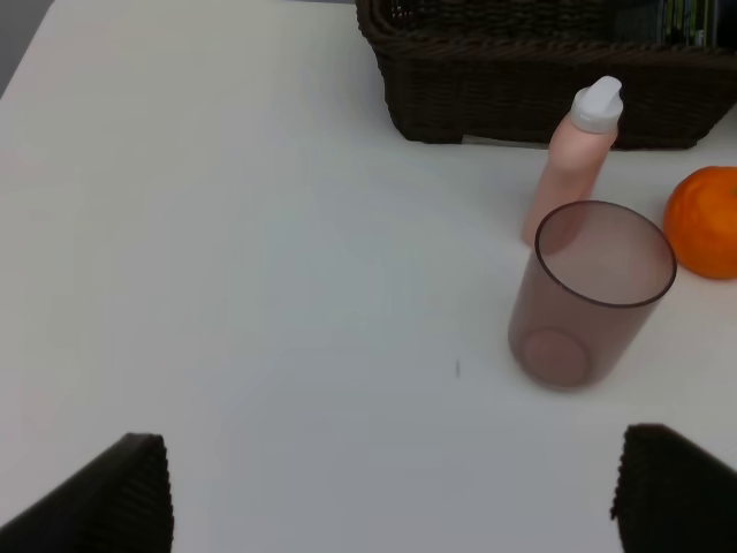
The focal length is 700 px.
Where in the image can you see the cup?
(590,294)

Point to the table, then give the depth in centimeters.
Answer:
(232, 230), 46.9 centimeters

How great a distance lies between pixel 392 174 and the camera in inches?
19.97

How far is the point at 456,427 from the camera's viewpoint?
395 millimetres

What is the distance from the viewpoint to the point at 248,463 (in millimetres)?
376

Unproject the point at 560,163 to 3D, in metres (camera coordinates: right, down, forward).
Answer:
(0.110, -0.070, 0.416)

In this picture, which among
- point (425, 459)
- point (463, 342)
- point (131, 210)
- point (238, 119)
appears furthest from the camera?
point (238, 119)

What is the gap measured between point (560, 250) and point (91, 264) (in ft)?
0.943

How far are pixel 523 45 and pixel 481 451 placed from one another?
250 millimetres

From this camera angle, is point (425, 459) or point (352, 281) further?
point (352, 281)

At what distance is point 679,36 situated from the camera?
52.5cm

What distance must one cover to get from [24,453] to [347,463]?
17.0 centimetres

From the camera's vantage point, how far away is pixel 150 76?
553mm

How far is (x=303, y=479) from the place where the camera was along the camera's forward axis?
1.222 feet

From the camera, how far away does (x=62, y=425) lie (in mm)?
383

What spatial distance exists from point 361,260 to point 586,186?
0.149 m

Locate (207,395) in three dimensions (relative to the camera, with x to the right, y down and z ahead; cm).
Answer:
(-9.5, 6.5, 39.8)

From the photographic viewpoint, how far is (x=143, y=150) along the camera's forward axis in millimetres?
506

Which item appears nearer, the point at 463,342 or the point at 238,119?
the point at 463,342
